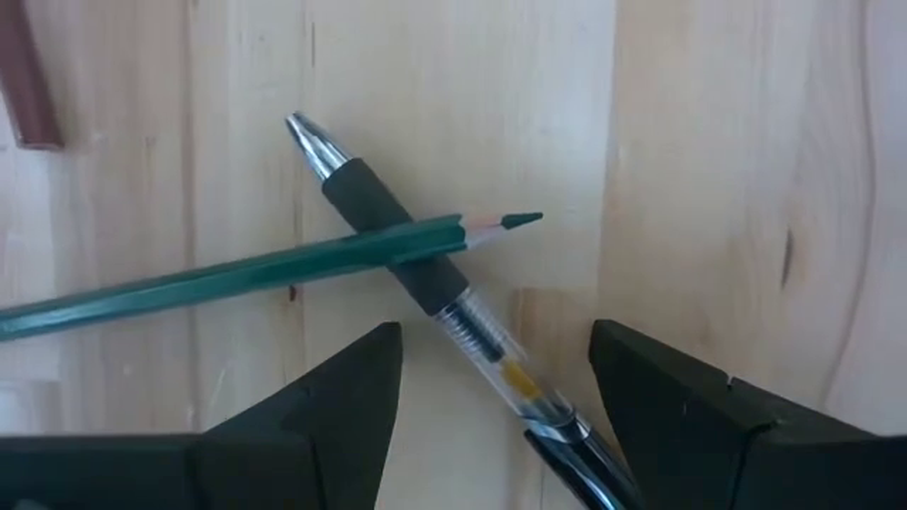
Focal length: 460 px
Question: In a horizontally flipped copy of this photo, which side would the pen seen at [427, 285] be on compared with the green pencil seen at [271, 269], left or right?
Answer: left

Question: Should I tell a person facing the camera to turn to their left from the pen seen at [427, 285] to find the green pencil seen at [271, 269]?
Answer: no

